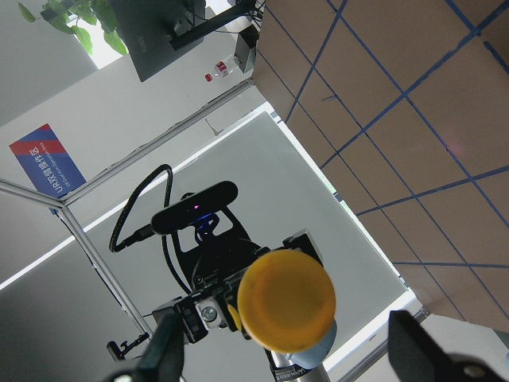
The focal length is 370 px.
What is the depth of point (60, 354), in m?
2.303
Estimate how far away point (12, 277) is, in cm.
233.8
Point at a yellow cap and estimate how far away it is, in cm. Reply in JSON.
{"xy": [287, 298], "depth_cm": 15.3}
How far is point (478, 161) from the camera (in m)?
0.765
